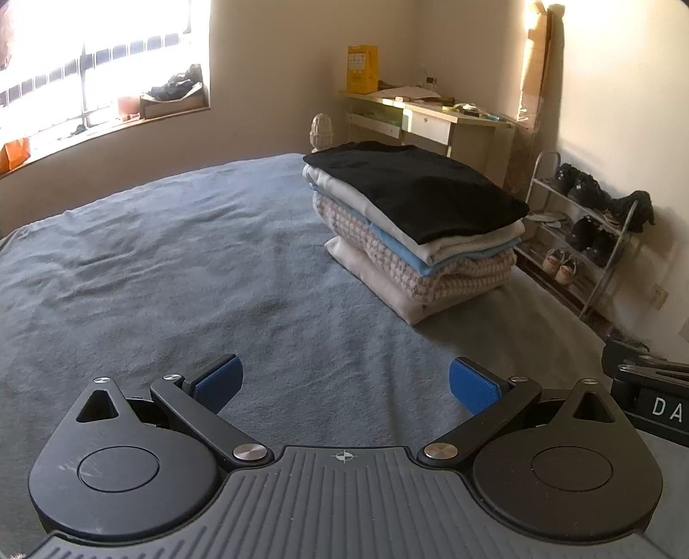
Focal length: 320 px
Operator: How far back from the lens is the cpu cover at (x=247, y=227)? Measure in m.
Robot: no cpu cover in this image
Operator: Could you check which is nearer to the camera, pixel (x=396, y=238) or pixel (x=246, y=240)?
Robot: pixel (x=396, y=238)
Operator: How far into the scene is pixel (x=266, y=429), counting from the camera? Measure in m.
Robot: 0.276 m
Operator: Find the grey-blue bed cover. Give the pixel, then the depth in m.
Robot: (x=172, y=275), 0.452 m
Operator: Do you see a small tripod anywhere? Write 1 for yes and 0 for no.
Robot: 0
